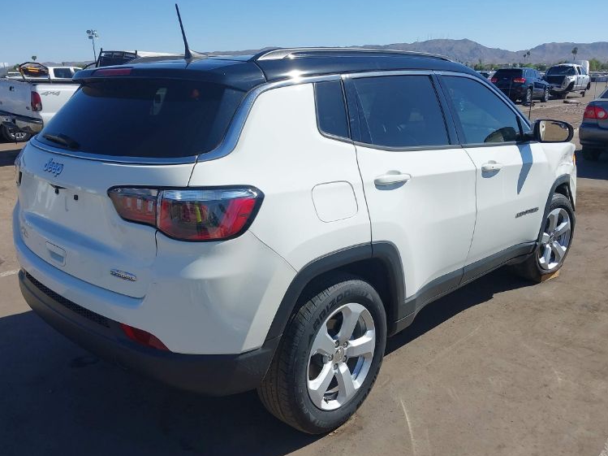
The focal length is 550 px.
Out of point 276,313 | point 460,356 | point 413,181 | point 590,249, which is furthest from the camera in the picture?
point 590,249

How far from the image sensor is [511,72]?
2698 cm

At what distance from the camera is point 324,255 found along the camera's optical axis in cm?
256

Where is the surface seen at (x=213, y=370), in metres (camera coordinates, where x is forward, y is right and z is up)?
(2.36, -0.39, -0.61)

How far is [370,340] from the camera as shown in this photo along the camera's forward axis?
3003mm

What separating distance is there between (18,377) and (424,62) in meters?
3.25

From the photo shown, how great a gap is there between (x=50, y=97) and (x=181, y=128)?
891 cm

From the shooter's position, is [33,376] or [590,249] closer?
[33,376]

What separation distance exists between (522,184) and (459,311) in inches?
43.3

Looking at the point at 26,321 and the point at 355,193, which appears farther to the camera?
the point at 26,321

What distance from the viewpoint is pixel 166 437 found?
9.46 feet

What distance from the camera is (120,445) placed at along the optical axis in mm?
2811

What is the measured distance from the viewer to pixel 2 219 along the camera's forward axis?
6731 millimetres

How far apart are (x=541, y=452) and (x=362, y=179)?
64.4 inches

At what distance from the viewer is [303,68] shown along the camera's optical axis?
2755 millimetres

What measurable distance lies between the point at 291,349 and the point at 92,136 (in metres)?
1.41

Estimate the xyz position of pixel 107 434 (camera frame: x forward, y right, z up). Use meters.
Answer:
(2.90, -1.03, -1.08)

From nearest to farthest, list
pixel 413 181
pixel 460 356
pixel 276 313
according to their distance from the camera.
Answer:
pixel 276 313 → pixel 413 181 → pixel 460 356

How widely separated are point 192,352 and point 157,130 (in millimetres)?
999

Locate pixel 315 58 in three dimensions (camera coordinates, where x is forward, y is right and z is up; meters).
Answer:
(2.89, 0.06, 0.89)

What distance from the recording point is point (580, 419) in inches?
119

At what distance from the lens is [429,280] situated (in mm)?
3365
